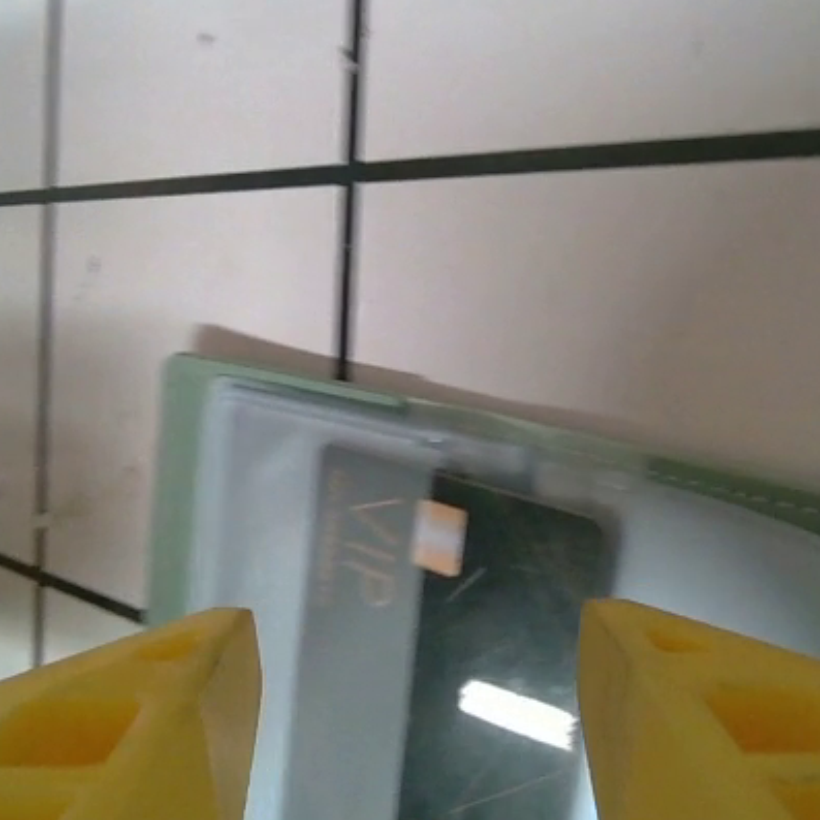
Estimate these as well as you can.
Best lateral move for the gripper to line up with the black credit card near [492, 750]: right.
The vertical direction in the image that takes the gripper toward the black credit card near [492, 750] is down.
